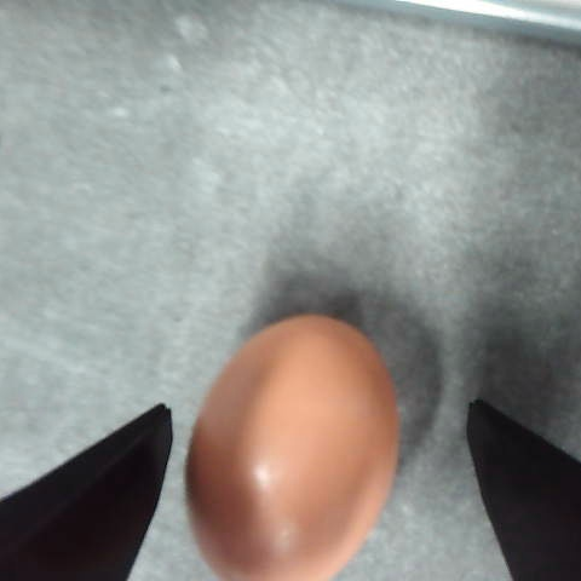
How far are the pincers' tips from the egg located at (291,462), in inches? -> Looks like 0.9 in.
